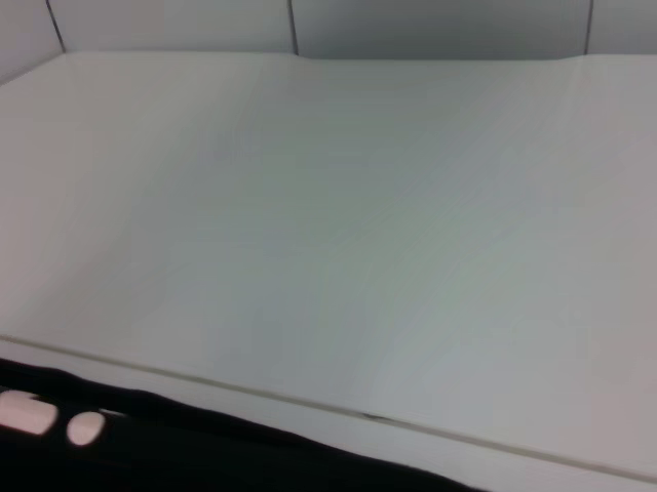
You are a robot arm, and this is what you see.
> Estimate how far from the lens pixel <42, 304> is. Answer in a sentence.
Pixel <42, 304> appears at a camera distance of 47.2 cm.
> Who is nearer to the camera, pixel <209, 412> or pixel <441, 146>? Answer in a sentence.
Between pixel <441, 146> and pixel <209, 412>, the nearer to the camera turns out to be pixel <209, 412>.
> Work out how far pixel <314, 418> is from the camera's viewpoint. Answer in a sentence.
Along the camera's viewing axis, pixel <314, 418> is 35.4 cm out.
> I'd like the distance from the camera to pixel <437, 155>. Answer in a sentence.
Judging by eye, pixel <437, 155> is 61.0 cm from the camera.
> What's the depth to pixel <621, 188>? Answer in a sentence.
From where the picture was taken, pixel <621, 188> is about 52.6 cm away.
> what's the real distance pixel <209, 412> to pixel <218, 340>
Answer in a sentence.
Measured point to point, pixel <209, 412> and pixel <218, 340> are 6.3 cm apart.
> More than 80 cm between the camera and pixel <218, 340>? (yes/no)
No
